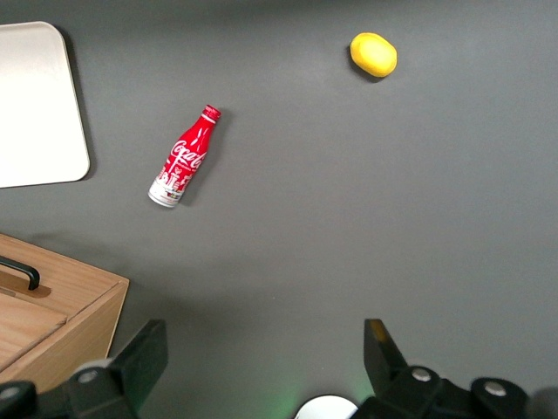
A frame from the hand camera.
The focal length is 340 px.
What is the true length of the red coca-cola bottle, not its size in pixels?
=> 19.2cm
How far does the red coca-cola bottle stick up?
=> 4.5cm
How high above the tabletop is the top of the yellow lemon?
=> 3.8cm
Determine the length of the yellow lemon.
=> 8.2cm
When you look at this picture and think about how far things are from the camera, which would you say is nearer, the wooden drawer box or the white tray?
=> The wooden drawer box
